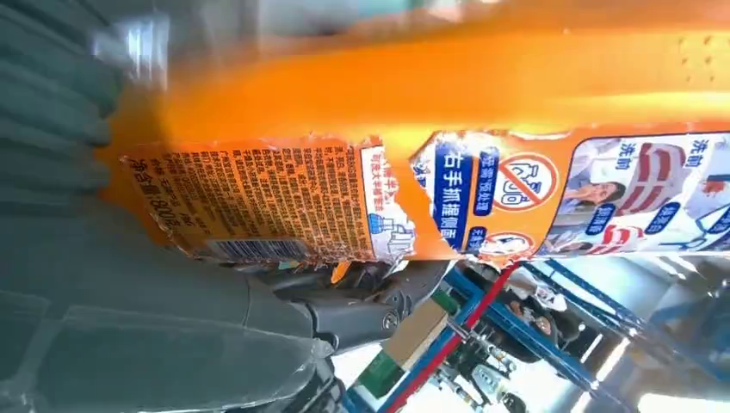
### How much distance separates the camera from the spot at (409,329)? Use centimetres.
112.2 cm

